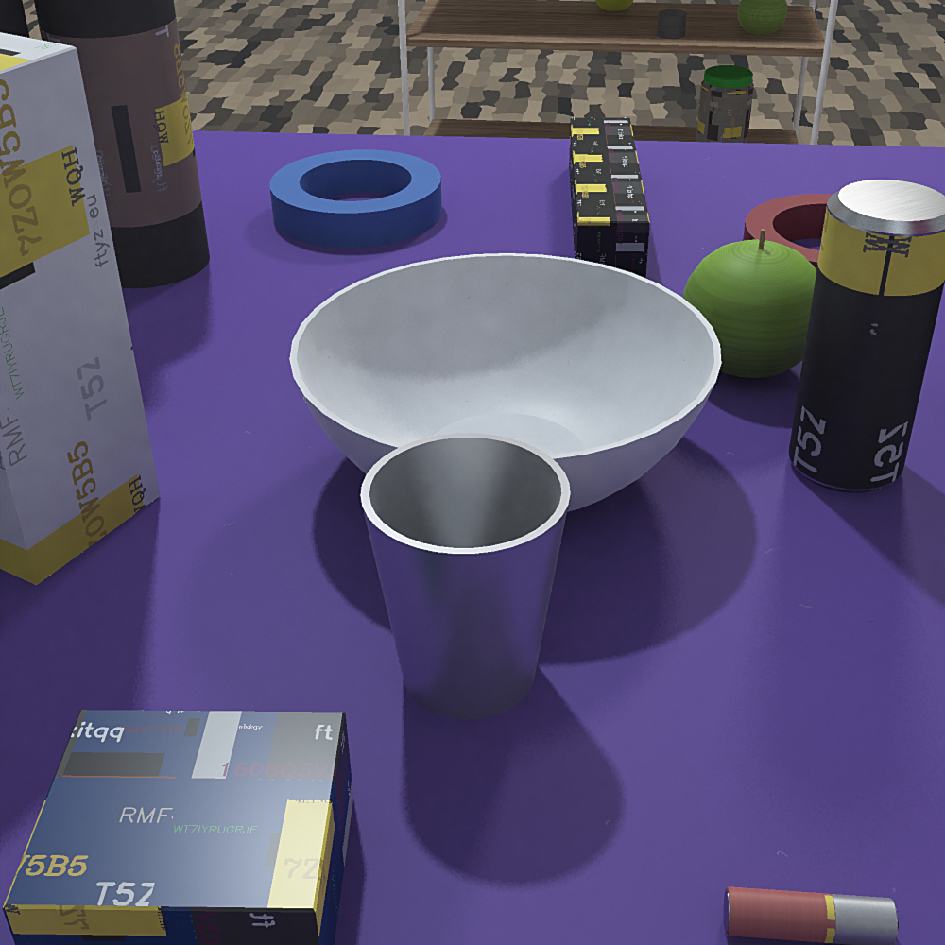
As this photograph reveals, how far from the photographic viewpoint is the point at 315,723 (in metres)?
0.405

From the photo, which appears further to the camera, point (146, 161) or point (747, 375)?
point (146, 161)

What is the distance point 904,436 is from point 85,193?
36.7cm

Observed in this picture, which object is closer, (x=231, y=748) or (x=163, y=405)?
(x=231, y=748)

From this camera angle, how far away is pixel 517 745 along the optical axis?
453 millimetres

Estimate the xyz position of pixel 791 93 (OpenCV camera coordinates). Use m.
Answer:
(0.933, -1.110, 3.665)

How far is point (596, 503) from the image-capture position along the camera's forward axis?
57.6 cm

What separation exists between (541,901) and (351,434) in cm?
20.1

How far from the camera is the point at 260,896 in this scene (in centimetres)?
35.0

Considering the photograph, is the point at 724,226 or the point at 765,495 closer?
the point at 765,495

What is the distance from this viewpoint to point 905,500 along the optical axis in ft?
1.886

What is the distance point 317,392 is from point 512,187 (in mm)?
377

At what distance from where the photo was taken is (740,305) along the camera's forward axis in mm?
625

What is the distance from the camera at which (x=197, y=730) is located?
1.321 feet

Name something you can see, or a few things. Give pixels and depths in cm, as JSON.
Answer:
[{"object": "can", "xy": [868, 334], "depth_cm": 53.0}]

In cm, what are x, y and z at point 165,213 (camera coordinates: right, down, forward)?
(-18.3, -15.5, 74.8)

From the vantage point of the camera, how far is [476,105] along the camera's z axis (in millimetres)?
3608

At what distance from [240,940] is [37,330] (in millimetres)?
255
